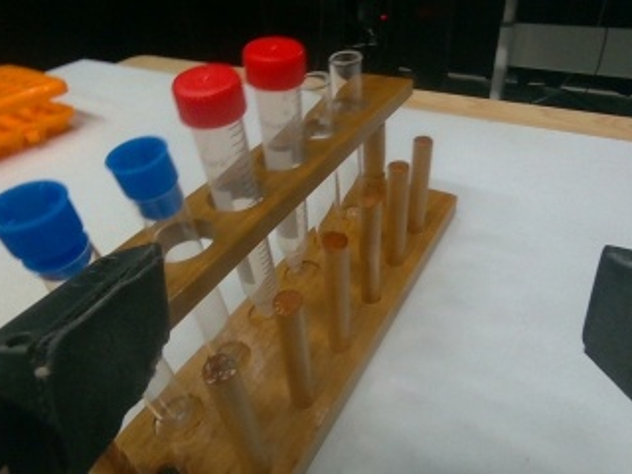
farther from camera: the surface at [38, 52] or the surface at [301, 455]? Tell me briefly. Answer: The surface at [38, 52], it's more distant.
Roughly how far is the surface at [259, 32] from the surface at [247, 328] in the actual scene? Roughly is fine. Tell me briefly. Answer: 159 cm or so.
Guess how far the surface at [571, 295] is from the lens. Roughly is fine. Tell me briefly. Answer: Depth: 21 cm.
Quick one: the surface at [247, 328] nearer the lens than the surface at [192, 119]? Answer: No.
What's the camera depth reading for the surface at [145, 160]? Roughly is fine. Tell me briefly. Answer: About 12 cm from the camera.
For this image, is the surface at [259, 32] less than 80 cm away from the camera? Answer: No.
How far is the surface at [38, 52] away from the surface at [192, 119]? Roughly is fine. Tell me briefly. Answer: I get 129 cm.
